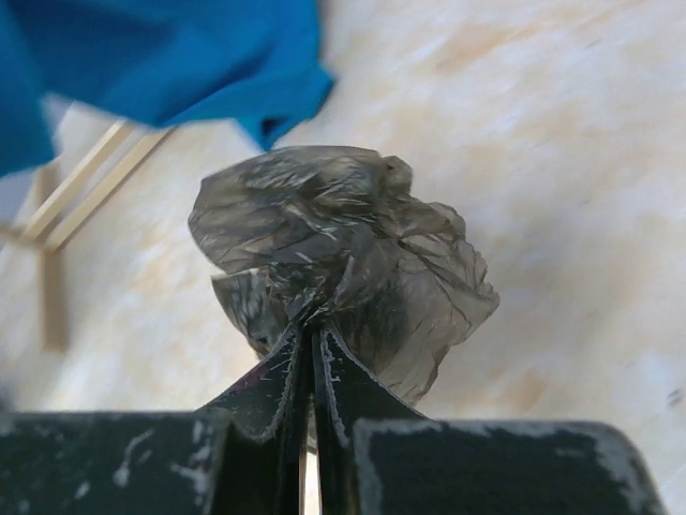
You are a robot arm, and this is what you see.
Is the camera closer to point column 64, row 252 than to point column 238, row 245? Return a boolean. False
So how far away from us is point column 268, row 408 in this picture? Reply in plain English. In this image, the depth of point column 268, row 408 is roughly 78 millimeters.
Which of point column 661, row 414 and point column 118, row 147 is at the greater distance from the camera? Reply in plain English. Looking at point column 661, row 414 and point column 118, row 147, the one further back is point column 118, row 147.
